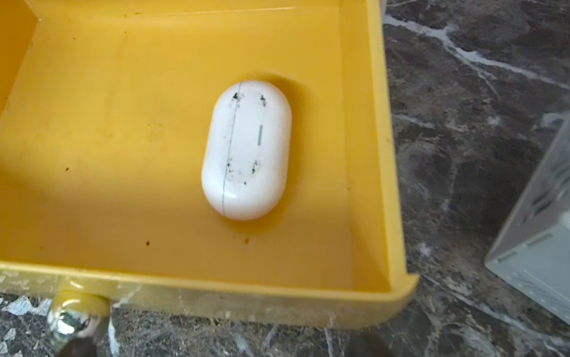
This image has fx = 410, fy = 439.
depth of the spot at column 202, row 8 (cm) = 23.8
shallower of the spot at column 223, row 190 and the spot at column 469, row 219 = spot at column 223, row 190
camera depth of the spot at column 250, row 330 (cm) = 27.8
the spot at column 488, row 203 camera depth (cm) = 30.5
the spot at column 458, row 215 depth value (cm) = 30.2
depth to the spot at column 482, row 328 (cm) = 27.9
